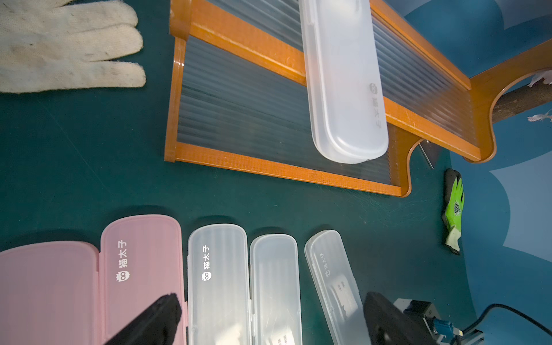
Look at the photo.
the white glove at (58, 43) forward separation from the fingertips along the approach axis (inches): 7.0
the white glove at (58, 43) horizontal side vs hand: left
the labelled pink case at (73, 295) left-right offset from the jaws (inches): left: 7.4
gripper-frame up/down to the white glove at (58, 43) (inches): up: 4.8
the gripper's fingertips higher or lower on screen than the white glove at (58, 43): lower
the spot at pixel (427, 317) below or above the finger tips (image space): below
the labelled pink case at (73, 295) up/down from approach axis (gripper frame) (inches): down: 3.1
